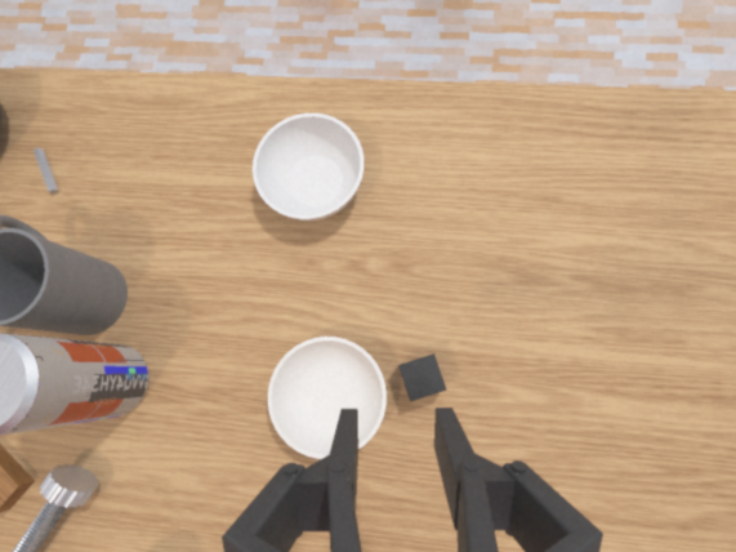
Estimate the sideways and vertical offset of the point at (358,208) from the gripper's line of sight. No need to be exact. left 2 cm, then up 8 cm
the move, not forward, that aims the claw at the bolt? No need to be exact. left 26 cm, then down 14 cm
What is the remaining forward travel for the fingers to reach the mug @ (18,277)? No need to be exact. 19 cm
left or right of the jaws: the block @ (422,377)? right
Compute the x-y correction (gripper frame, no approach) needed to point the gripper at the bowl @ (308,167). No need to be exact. left 7 cm, then up 11 cm
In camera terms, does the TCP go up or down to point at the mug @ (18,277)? up
